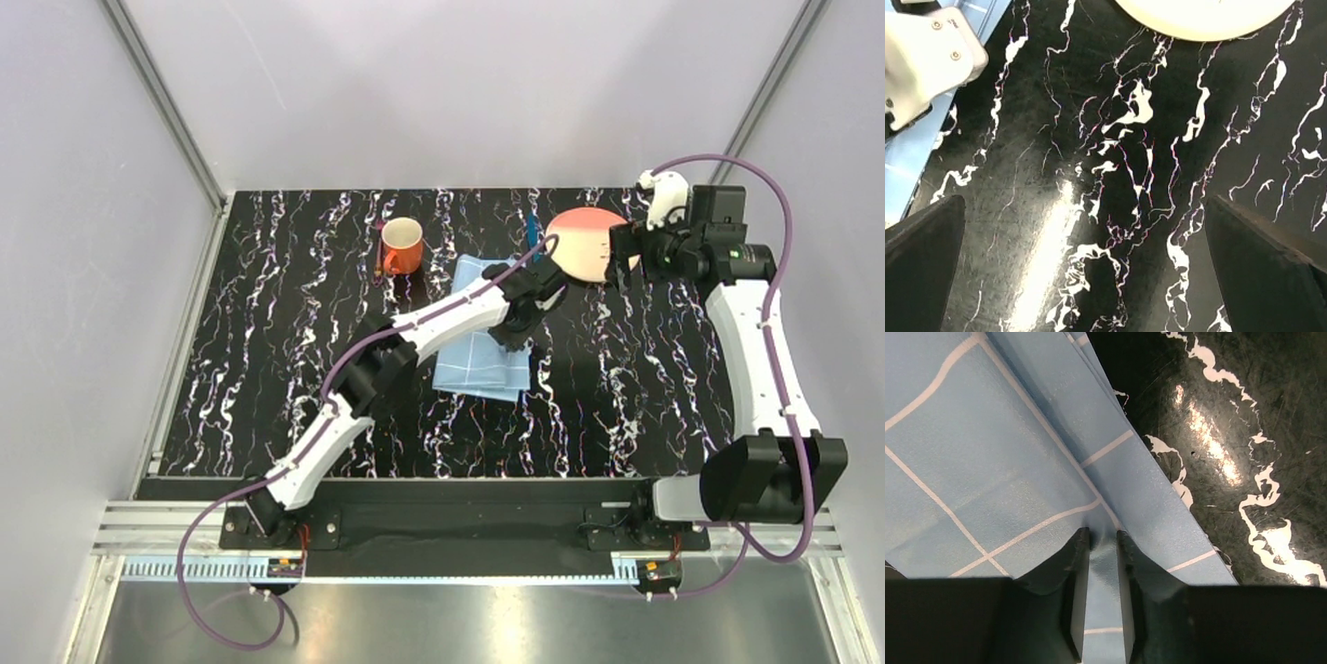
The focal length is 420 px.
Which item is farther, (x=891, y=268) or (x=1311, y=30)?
(x=1311, y=30)

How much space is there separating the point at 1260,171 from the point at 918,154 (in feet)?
1.023

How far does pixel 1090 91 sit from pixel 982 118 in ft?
0.330

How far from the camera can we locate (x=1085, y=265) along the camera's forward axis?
1.277 feet

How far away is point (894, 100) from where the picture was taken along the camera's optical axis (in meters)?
0.240

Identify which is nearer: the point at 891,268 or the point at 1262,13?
the point at 891,268

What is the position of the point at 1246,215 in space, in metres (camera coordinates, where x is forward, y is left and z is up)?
(0.122, -0.040, -0.014)

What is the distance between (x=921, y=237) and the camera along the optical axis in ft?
0.362

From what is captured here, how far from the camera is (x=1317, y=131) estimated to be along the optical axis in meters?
0.391

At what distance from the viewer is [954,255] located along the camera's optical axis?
13.9 cm

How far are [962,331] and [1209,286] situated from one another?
23.0 cm

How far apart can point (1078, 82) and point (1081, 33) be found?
0.146 ft

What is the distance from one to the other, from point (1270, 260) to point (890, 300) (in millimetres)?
87

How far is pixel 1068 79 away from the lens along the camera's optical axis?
0.382 m

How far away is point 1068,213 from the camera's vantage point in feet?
1.269

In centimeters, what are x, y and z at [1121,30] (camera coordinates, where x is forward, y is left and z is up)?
(38.2, -1.4, 12.3)

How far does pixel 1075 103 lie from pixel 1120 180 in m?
0.080

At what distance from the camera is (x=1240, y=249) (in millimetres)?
120

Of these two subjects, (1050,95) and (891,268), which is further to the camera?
(1050,95)

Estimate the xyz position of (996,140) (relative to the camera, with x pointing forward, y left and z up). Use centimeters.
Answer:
(38.2, 10.0, 2.4)

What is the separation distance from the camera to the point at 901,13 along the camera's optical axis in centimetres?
22.8
